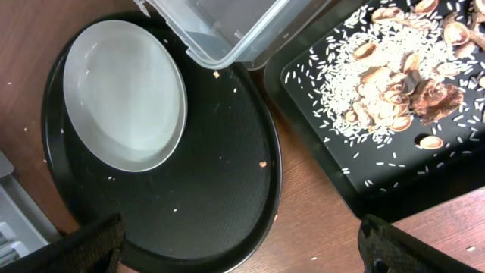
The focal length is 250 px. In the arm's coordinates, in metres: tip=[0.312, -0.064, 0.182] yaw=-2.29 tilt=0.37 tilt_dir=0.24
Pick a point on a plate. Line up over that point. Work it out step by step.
Plate: pixel (125, 89)
Spot straight below the gripper: (294, 132)
Gap right in the image ≈ -0.218 m
Gap up in the image ≈ 0.043 m
Image right, in the arm's axes = (cos(yaw), sin(yaw)) = (cos(-2.29), sin(-2.29)) = (-0.659, -0.752)
Image up, in the arm's axes = (-sin(yaw), cos(yaw)) = (0.752, -0.659)
Move = gap right · image right + gap up · image up = -0.218 · (-0.659, -0.752) + 0.043 · (0.752, -0.659) = (0.176, 0.136) m
Target = tip + move = (0.312, -0.064) + (0.176, 0.136) = (0.488, 0.072) m
Distance to move = √(0.176² + 0.136²) = 0.222 m
Already lined up (within 0.02 m)? 0.222 ≥ 0.02, so no
